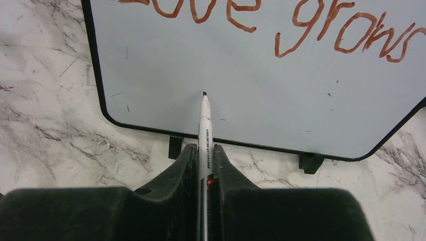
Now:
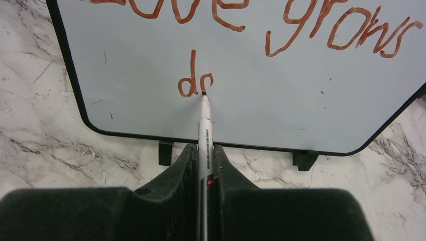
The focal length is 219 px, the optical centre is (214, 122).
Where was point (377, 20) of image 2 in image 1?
[382, 25]
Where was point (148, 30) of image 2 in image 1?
[167, 28]
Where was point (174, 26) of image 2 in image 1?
[191, 26]
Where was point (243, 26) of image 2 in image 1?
[255, 28]
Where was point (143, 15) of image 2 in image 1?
[164, 15]
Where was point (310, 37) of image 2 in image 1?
[318, 39]
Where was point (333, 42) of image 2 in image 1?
[340, 45]
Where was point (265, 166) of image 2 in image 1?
[271, 167]
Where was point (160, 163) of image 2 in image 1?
[169, 157]
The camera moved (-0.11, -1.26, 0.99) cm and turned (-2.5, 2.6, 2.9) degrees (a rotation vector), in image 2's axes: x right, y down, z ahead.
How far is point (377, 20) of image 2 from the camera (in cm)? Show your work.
In image 1: (382, 25)
Lens distortion: small
With the camera's turn undone = (382, 25) rotated by (2.5, -2.6, -2.9) degrees = (365, 9)
Disparity in x = 365 - 377 = -12 px
Pixels from centre = 365 - 214 = 151 px
Depth = (focal length × move right - pixels from centre × move ahead) / disparity = (219 × (-0.11) - 151 × 0.99) / (-12) = (-24.09 - 149.49) / (-12) = -173.58 / (-12) = 14.5 cm
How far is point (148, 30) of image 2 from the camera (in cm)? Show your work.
In image 1: (167, 28)
Lens distortion: small
With the camera's turn undone = (167, 28) rotated by (2.5, -2.6, -2.9) degrees = (150, 18)
Disparity in y = 18 - 30 = -12 px
Pixels from centre = 18 - 122 = -104 px
Depth = (focal length × move down - pixels from centre × move ahead) / disparity = (219 × (-1.26) - (-104) × 0.99) / (-12) = (-275.94 - (-102.96)) / (-12) = -172.98 / (-12) = 14.4 cm
